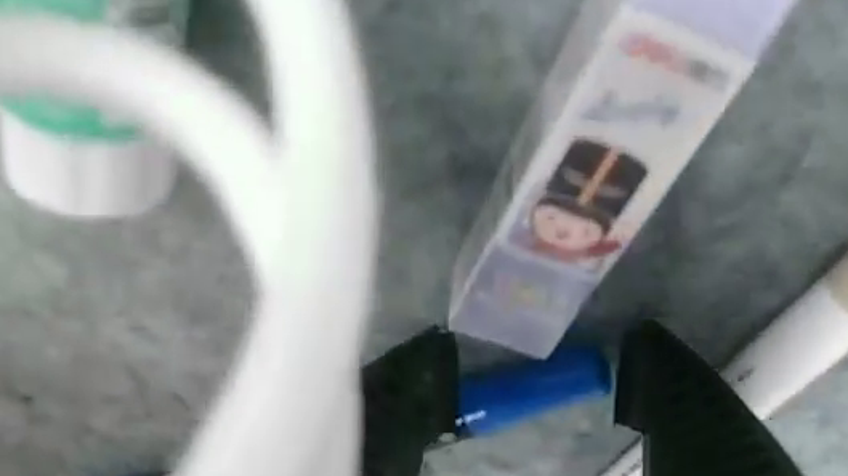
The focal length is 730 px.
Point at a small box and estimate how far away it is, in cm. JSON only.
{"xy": [682, 10], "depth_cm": 7.2}
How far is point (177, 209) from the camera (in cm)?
11.1
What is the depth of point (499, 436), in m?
0.142
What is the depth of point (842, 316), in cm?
10.5
